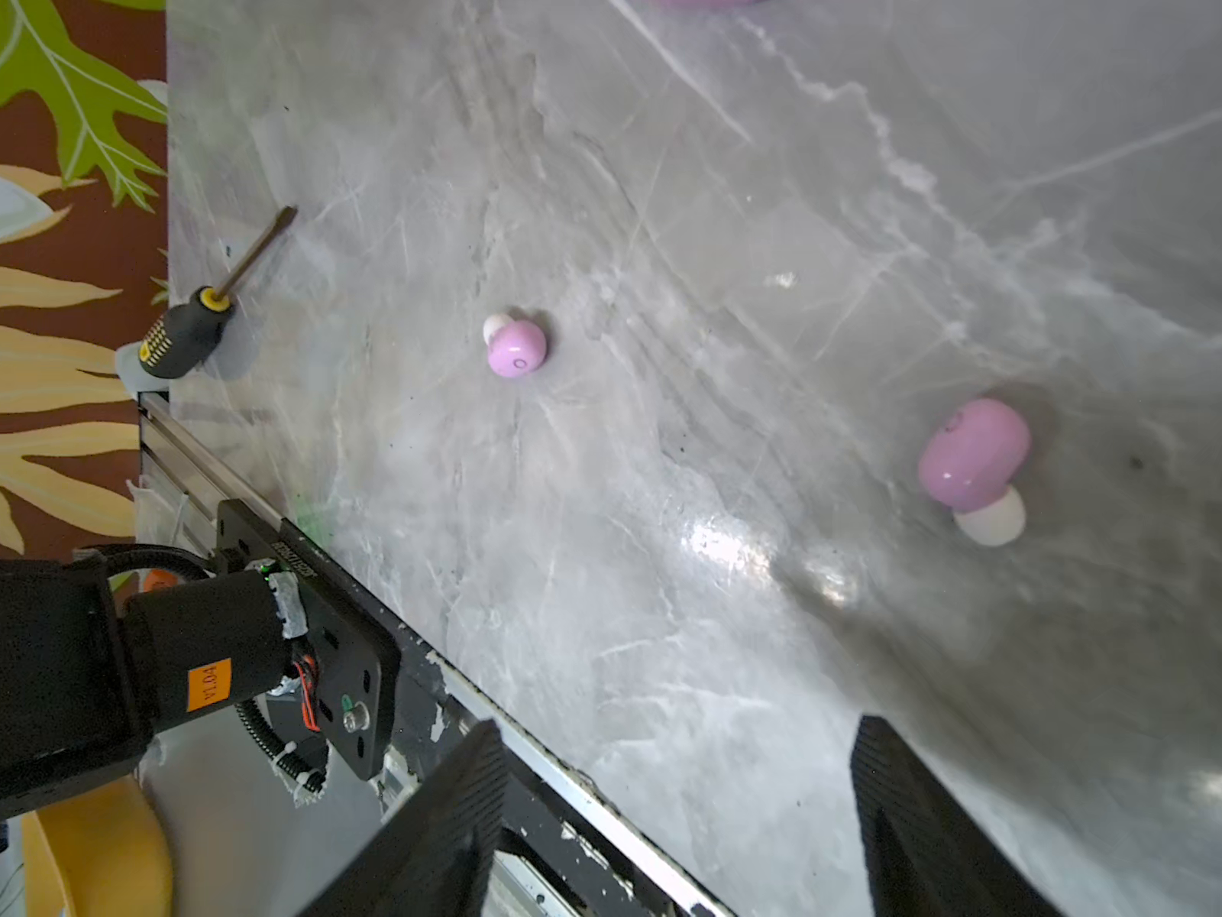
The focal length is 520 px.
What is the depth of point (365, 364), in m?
0.244
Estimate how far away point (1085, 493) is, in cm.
10.2
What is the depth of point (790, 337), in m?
0.131
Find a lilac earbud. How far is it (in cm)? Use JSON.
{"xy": [975, 453], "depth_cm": 10.0}
